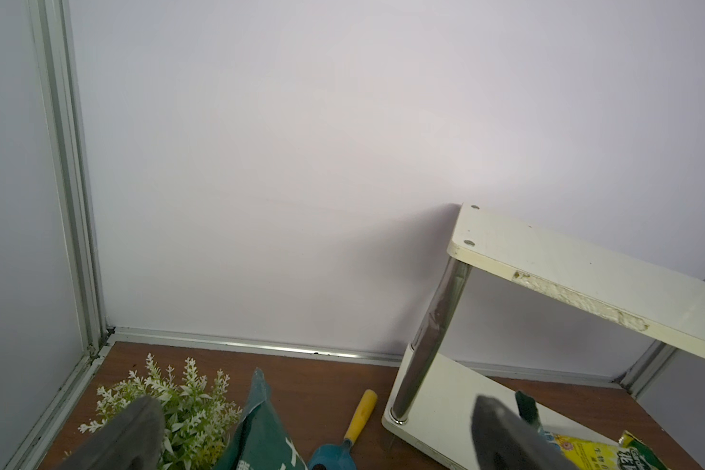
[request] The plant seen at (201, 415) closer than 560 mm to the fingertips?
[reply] Yes
